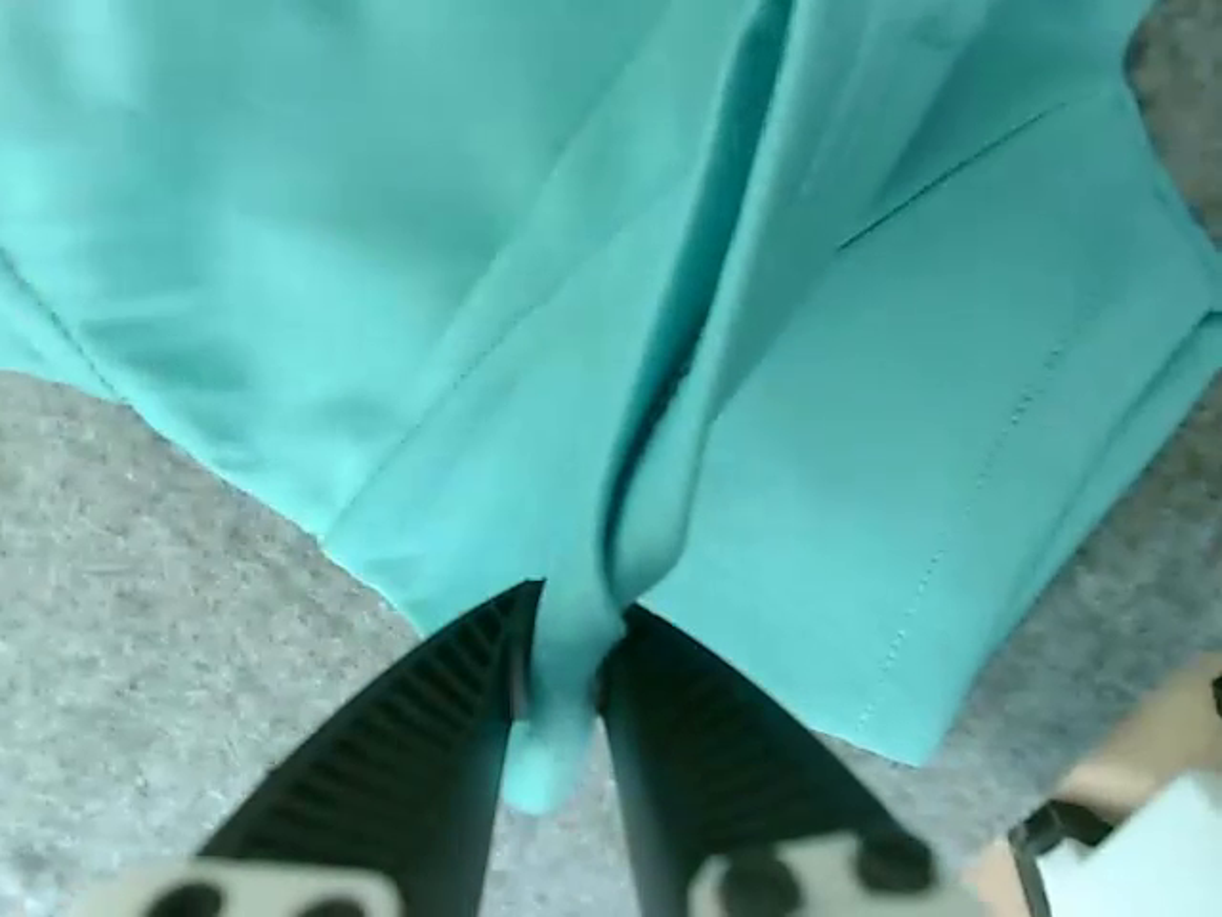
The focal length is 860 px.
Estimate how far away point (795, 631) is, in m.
0.18
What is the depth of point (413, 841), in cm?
8.4
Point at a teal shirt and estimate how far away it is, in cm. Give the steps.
Pixel: (802, 287)
Edge pixels: (132, 407), (1188, 407)
Size in pixels = 1188 − 132 = 1056 px
Actual size ≈ 20.1 cm
Depth = focal length × actual size ÷ size in pixels = 860 × 20.1 ÷ 1056 = 16.4 cm
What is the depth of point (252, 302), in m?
0.16
